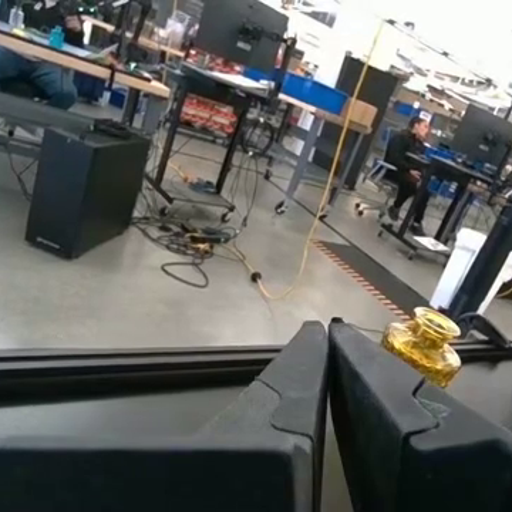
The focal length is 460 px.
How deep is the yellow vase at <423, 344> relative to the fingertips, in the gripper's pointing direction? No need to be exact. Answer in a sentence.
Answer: The forward offset of the yellow vase at <423, 344> from the gripper's fingertips along the gripper's pointing direction is 10 in.
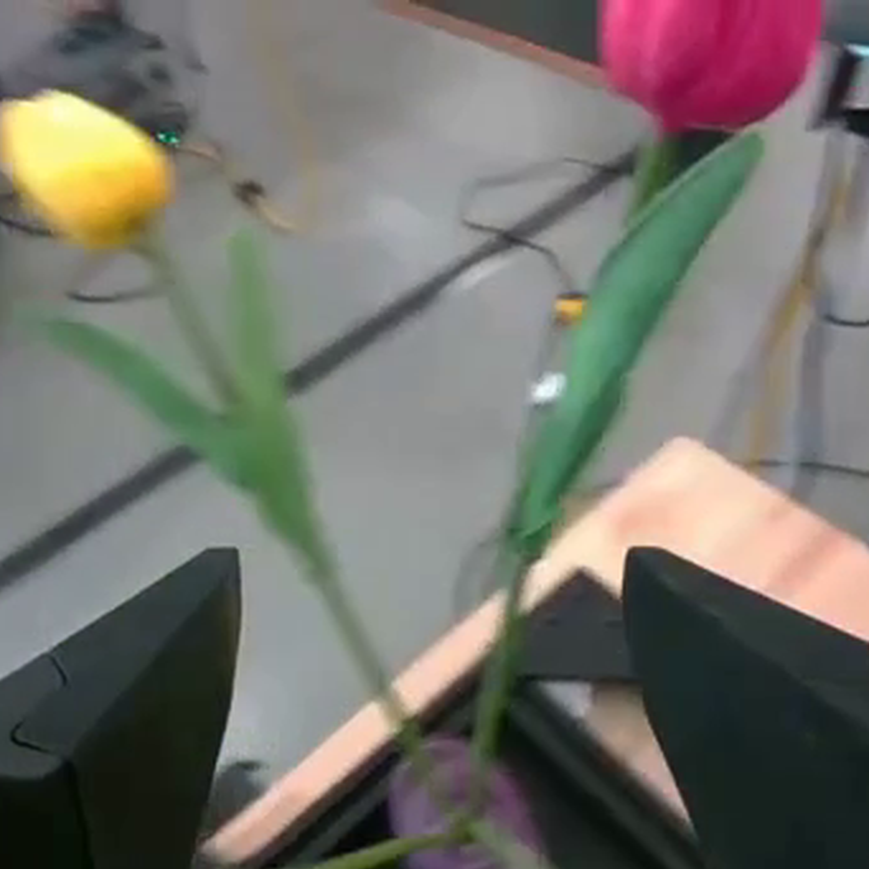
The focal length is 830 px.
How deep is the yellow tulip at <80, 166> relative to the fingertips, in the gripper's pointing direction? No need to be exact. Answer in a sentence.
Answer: The forward offset of the yellow tulip at <80, 166> from the gripper's fingertips along the gripper's pointing direction is 5 in.
